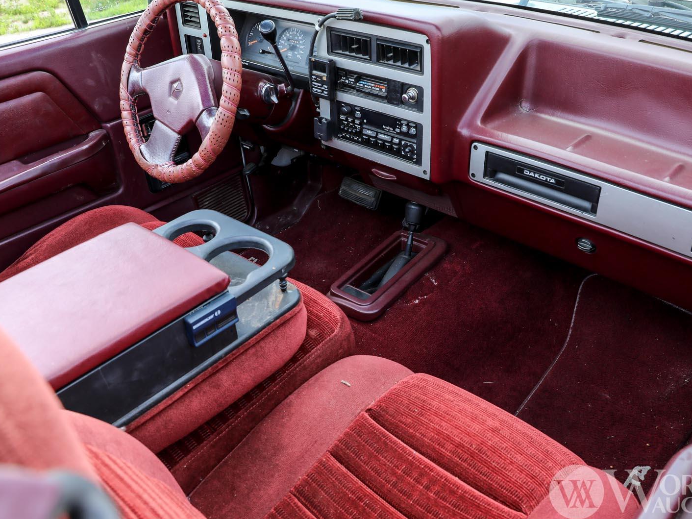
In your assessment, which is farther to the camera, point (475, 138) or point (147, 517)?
point (475, 138)

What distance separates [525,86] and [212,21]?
101 centimetres

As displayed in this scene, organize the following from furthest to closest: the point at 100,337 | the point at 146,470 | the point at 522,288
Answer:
the point at 522,288
the point at 100,337
the point at 146,470

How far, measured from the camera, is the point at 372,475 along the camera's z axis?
110 centimetres

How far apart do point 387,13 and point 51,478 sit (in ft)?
5.46

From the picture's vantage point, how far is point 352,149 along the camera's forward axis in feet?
6.94

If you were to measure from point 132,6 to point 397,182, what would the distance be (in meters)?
1.18

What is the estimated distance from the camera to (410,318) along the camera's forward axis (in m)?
2.20

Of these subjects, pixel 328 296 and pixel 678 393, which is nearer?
pixel 678 393

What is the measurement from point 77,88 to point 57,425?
6.64ft

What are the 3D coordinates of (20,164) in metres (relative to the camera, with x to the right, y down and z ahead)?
(-1.06, -0.31, 2.07)

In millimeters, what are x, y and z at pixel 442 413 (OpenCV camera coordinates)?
(179, 286, 1177)

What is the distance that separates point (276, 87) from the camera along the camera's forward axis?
2.10 metres

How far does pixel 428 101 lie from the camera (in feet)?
5.79

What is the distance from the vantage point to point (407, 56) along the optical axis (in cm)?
178

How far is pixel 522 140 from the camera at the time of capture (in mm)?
1730

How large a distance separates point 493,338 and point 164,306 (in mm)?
1301

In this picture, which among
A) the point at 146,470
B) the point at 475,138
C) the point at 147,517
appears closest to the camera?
the point at 147,517

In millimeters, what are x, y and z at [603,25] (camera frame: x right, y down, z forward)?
(712, -649, 1762)

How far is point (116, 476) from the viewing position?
0.72m

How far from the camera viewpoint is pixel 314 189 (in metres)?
2.84

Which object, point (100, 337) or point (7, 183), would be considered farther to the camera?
point (7, 183)

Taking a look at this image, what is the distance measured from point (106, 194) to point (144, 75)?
0.55 meters
